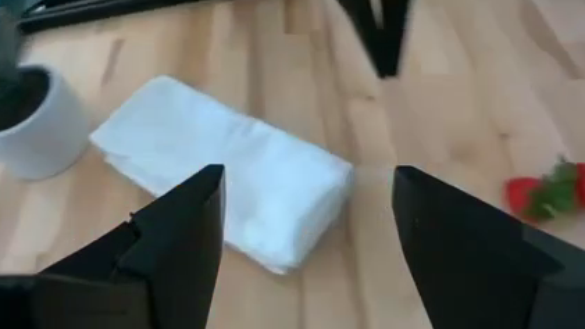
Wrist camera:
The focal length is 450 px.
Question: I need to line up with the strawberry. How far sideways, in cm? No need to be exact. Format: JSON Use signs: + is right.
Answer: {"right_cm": 19}

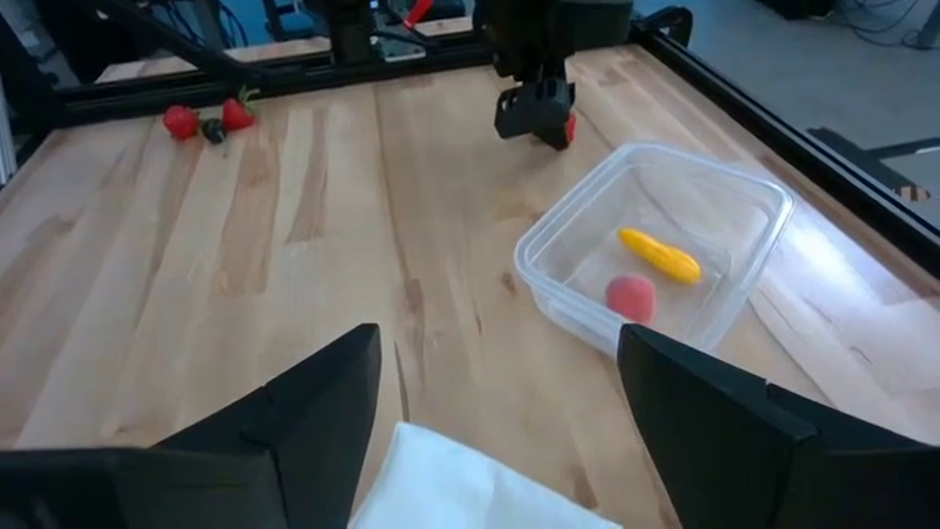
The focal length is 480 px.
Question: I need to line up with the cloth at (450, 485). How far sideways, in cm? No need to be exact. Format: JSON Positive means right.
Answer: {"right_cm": -2}

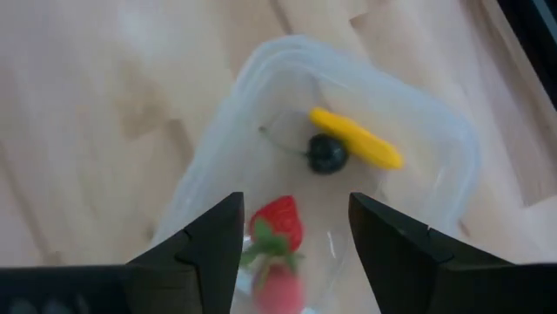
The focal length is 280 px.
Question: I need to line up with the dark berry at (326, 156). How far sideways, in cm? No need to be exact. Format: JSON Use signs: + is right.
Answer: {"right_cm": 2}

